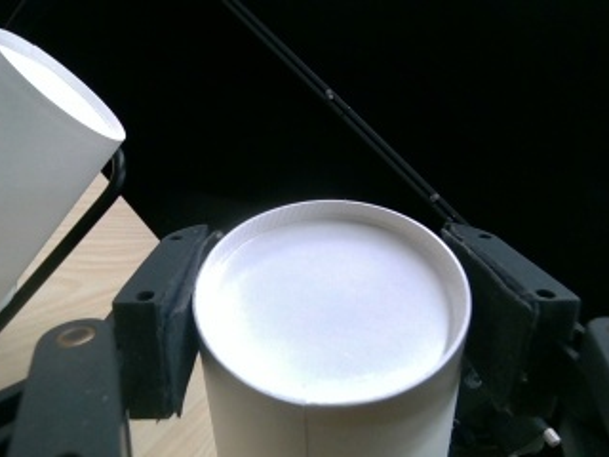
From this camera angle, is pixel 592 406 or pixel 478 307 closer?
pixel 592 406

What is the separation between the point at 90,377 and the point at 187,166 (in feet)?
3.92

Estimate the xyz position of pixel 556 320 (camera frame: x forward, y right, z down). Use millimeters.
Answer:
(70, 42, 15)

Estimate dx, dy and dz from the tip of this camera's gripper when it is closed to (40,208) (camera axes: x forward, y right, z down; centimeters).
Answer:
(3.3, -10.1, -1.5)

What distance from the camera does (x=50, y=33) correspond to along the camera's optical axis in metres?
1.24

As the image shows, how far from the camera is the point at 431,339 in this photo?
7.1cm

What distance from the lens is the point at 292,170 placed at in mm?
1148

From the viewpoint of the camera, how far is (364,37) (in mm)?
1087

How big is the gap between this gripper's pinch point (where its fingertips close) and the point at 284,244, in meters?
0.03

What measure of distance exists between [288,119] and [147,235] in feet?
2.40

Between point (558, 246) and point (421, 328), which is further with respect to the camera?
point (558, 246)

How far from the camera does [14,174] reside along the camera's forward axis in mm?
133

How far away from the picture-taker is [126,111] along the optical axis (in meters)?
1.22

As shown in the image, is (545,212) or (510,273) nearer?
(510,273)

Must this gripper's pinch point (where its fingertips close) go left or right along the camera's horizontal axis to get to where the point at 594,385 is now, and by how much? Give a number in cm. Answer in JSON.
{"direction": "right", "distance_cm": 3.7}

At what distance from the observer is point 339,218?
9.2 centimetres

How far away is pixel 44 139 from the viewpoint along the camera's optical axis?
0.13m

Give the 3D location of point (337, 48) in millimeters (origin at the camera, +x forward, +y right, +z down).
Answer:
(1106, 87, -480)

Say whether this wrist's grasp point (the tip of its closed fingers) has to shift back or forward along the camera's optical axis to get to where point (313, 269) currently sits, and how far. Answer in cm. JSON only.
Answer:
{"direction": "back", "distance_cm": 3.1}

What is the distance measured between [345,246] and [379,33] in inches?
44.44

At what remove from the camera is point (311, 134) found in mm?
1137

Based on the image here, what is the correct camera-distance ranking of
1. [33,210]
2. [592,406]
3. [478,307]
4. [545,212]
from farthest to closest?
[545,212] > [33,210] > [478,307] > [592,406]

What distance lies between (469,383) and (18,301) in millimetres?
216

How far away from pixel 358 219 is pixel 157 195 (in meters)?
1.20

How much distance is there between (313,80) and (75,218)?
2.816ft

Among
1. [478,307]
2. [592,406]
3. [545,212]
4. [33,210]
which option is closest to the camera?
[592,406]

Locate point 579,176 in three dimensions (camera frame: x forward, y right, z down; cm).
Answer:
(101.3, 65.7, -12.5)
